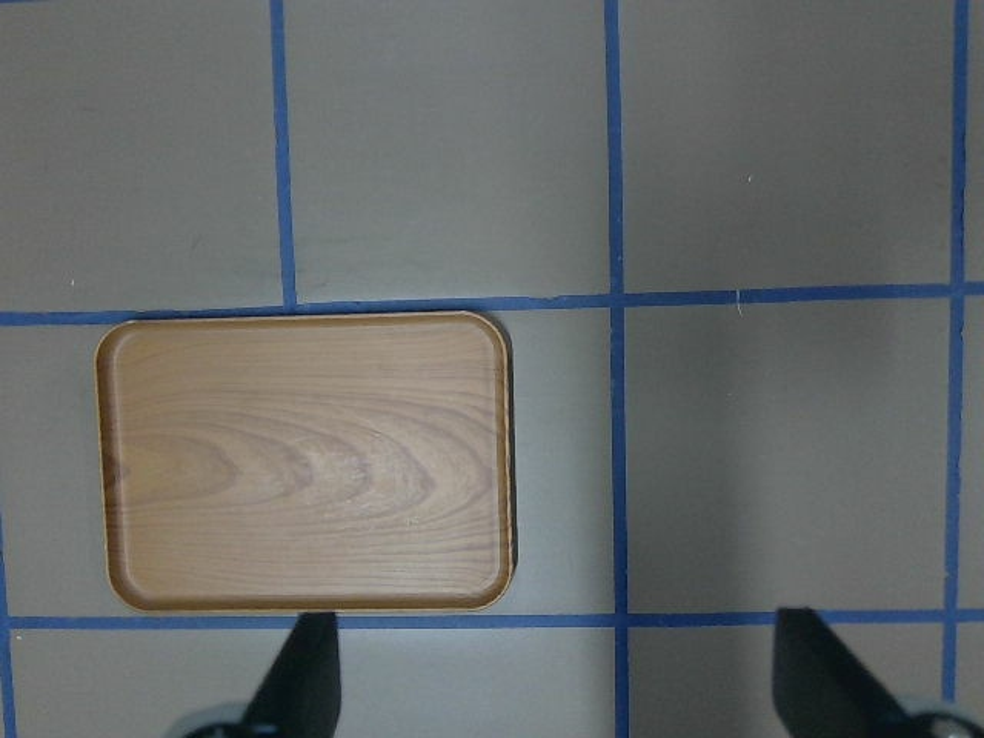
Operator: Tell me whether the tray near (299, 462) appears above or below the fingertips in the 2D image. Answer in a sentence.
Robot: The tray near (299, 462) appears above the fingertips in the 2D image.
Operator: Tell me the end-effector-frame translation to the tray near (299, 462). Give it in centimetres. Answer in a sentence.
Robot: Shift 16.2 centimetres left, 5.1 centimetres down and 37.5 centimetres forward.
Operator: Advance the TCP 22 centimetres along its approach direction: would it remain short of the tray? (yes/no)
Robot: yes
